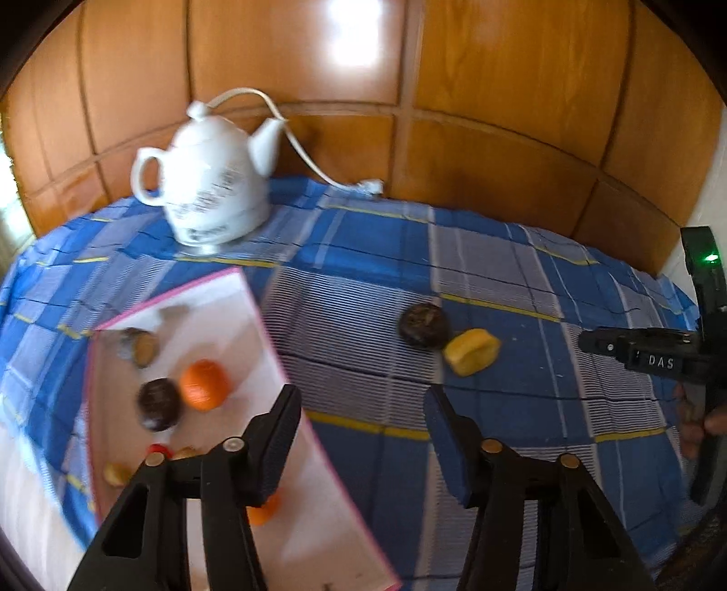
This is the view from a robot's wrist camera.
### What is the distance between the camera and the pink-rimmed tray at (316, 544), in mm?
133

### Which one is closer up, the dark round fruit at (422, 323) or the blue checked cloth at (336, 263)?
dark round fruit

### What would you say the width of the dark round fruit at (422, 323) is, in mm?
46

